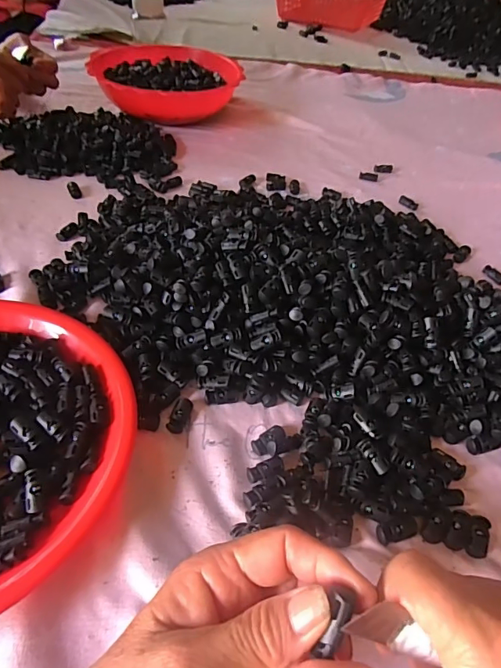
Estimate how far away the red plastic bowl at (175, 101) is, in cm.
75.8
